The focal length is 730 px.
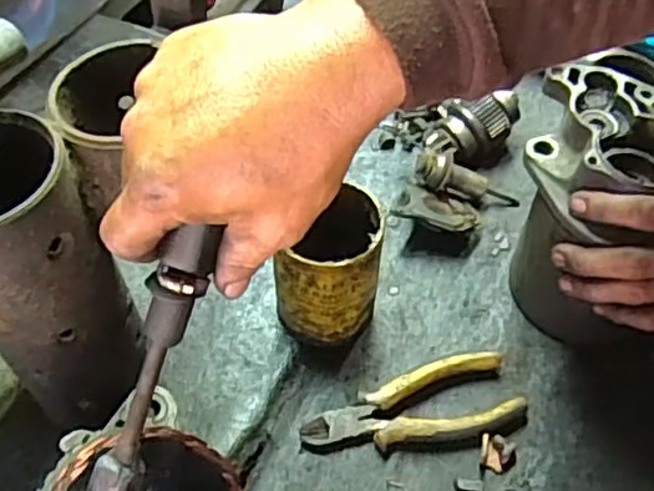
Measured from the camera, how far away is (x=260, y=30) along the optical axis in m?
0.297

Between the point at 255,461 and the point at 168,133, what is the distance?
0.308 meters

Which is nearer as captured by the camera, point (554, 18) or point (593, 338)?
point (554, 18)

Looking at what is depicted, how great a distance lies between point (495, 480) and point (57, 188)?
347mm

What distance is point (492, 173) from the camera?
0.658 meters

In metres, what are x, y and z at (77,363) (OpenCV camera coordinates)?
(-0.156, 0.074, 0.456)

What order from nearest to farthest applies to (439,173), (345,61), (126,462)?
(345,61) → (126,462) → (439,173)

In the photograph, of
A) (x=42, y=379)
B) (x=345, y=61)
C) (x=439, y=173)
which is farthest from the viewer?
(x=439, y=173)

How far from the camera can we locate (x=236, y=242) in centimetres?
32.8

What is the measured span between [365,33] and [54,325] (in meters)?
0.257

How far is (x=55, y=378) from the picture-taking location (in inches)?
18.22

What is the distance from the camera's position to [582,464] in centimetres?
51.4

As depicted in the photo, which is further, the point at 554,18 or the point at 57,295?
the point at 57,295

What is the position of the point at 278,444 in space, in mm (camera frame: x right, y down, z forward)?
(-35, 142, 524)

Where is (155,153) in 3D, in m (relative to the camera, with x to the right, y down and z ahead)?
(-0.066, -0.035, 0.282)

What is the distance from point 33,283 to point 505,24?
10.54 inches

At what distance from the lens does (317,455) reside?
1.693 ft

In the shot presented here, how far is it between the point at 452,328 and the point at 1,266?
1.116ft

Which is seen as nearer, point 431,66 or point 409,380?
point 431,66

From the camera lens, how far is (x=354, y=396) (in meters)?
0.537

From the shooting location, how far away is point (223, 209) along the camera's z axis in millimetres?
294

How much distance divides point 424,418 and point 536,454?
0.083m

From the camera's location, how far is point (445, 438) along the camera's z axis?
51.7 cm
